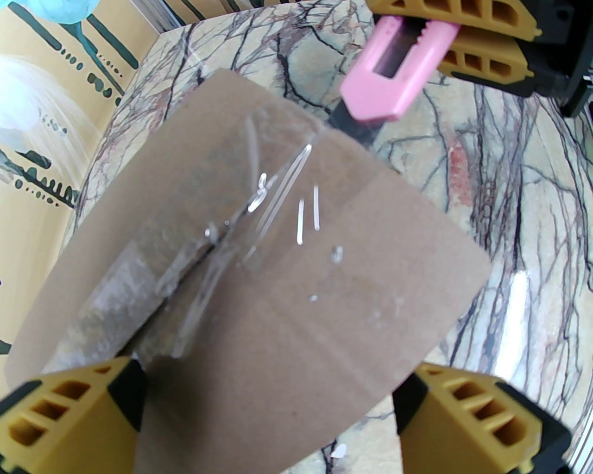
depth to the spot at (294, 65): 34 centimetres
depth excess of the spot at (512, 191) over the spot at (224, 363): 12 centimetres
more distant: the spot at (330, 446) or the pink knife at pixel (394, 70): the spot at (330, 446)
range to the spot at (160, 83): 42 centimetres
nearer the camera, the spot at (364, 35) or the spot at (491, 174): the spot at (491, 174)
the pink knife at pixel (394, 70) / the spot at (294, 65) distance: 29 centimetres
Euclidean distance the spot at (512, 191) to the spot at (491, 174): 3 centimetres
